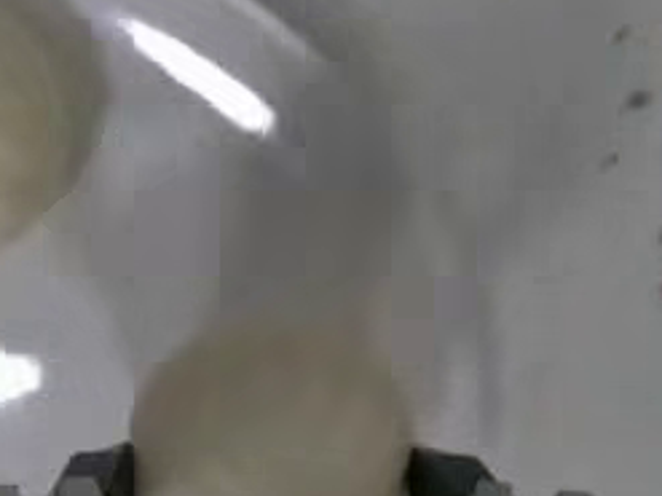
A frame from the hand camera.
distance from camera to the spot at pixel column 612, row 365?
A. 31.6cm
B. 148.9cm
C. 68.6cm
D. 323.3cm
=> A.
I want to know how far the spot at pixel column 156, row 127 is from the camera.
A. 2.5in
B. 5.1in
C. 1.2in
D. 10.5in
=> D.
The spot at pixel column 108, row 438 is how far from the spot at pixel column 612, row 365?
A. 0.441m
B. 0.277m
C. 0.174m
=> C.
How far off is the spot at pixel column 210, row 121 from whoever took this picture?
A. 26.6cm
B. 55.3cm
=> A.
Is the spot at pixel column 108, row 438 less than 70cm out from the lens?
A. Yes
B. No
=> A.
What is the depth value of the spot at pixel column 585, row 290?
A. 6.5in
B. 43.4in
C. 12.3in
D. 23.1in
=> C.
